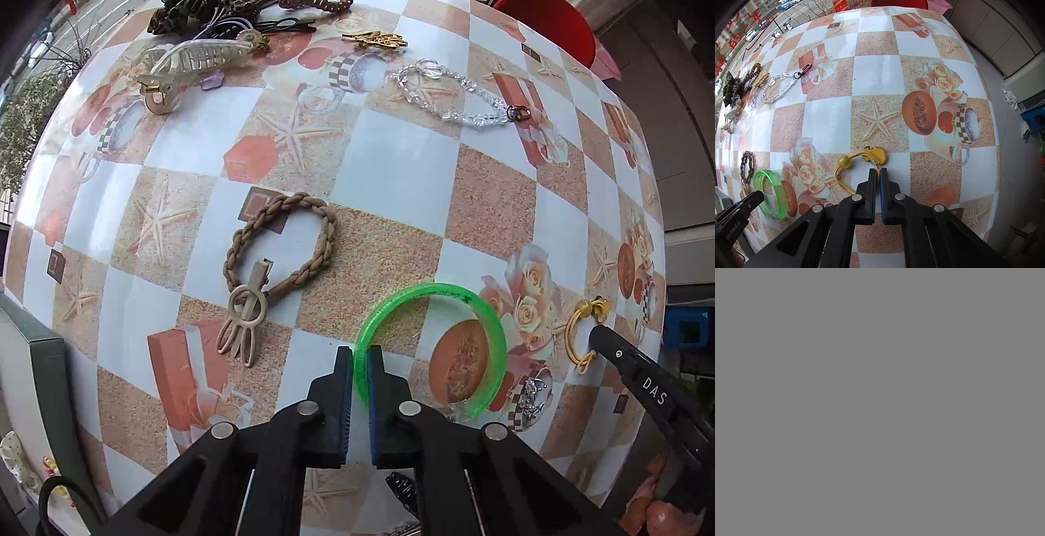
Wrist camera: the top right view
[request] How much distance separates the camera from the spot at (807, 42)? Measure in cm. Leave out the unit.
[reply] 16.4
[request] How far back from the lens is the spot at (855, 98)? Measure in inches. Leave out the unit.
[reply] 5.6
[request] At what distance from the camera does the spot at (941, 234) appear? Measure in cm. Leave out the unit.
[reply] 4.6
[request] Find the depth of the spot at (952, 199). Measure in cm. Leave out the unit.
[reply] 12.1
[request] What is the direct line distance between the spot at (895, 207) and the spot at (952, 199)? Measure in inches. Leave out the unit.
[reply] 3.8
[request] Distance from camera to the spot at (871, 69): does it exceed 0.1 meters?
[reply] Yes.
